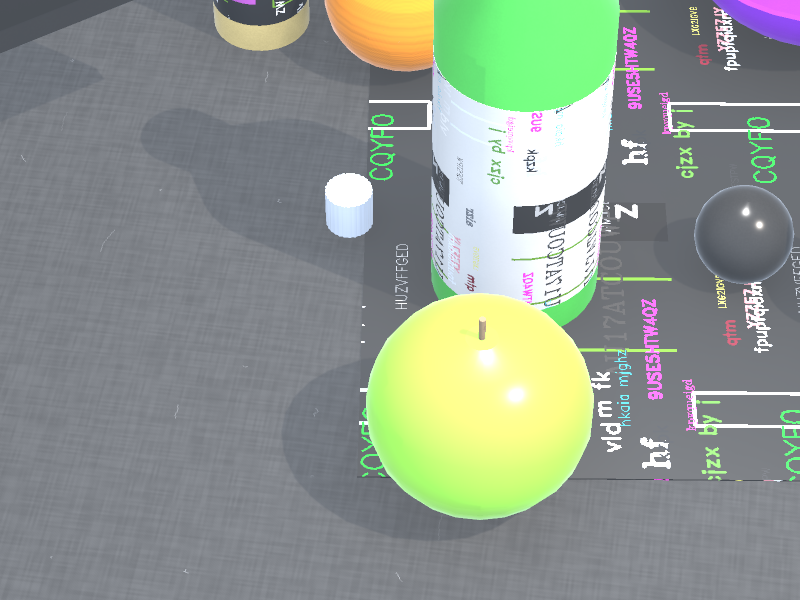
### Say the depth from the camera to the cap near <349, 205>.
Approximately 999 mm.

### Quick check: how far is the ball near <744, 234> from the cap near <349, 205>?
That's roughly 161 mm.

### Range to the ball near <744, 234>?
966 mm, roughly.

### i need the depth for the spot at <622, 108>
That's 1062 mm.

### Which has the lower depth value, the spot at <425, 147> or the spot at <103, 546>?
The spot at <103, 546> is closer to the camera.

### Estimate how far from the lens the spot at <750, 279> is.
Approximately 977 mm.

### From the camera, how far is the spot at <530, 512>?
The camera is 920 mm from the spot at <530, 512>.

